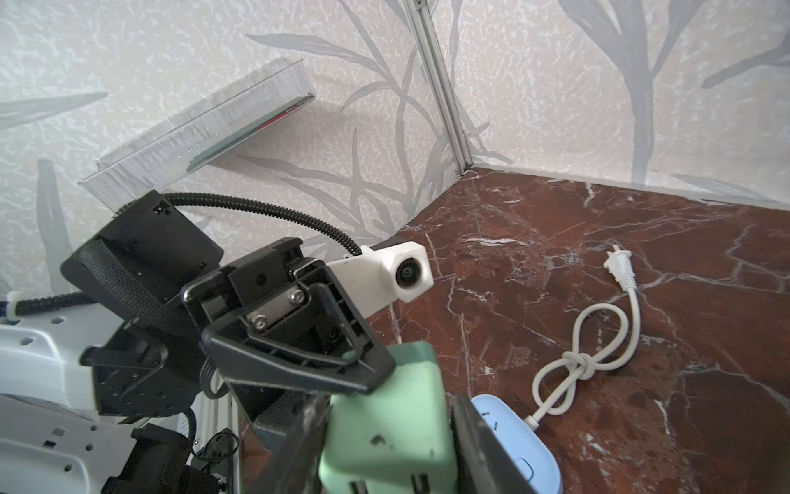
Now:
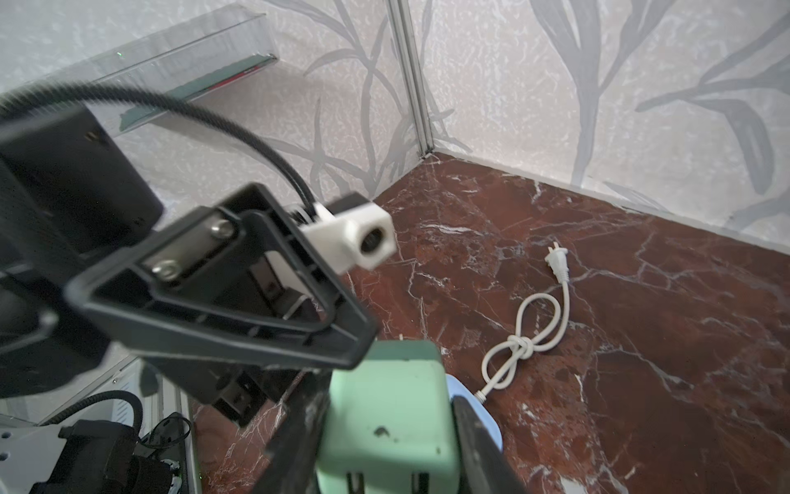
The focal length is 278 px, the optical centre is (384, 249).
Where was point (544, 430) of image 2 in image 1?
[618, 469]
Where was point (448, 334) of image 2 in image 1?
[492, 352]
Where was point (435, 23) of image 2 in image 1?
[463, 43]
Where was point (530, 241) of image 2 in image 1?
[585, 247]
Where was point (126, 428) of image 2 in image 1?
[182, 438]
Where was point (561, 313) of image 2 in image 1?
[630, 325]
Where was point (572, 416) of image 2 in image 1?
[655, 452]
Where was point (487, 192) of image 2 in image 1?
[531, 200]
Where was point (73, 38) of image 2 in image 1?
[158, 104]
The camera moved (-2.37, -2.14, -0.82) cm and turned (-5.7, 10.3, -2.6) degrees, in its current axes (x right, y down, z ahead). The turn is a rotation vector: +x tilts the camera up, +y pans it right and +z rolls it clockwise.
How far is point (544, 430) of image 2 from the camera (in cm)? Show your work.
Match in image 1: (618, 469)
Lens distortion: small, but non-square pixels can throw off triangulation
Depth by eye ≈ 29.3 cm
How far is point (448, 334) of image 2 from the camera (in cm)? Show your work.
Match in image 1: (492, 352)
Lens distortion: small
Without the rotation = (492, 352) rotated by (5.7, -10.3, 2.6) degrees = (432, 321)
Disparity in x = 432 − 448 = -16 px
Pixels from centre = 432 − 384 = 48 px
Depth = (focal length × move right − pixels from centre × move ahead) / disparity = (278 × (-2.37) − 48 × (-0.82)) / (-16) = (-658.86 − (-39.36)) / (-16) = -619.5 / (-16) = 38.7 cm
